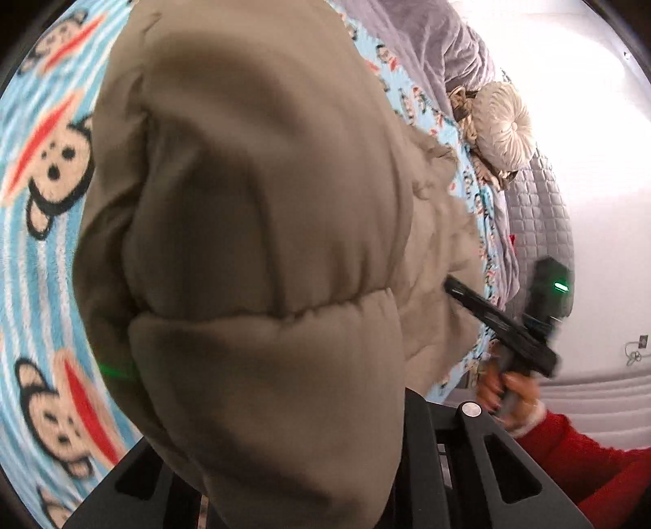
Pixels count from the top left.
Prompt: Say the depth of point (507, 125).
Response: Around 62.1 centimeters.

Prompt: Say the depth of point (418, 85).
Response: Around 49.4 centimeters.

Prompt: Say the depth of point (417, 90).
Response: Around 47.4 centimeters.

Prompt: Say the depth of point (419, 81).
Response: Around 52.3 centimeters.

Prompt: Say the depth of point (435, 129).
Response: Around 54.1 centimeters.

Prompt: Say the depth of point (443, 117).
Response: Around 59.5 centimeters.

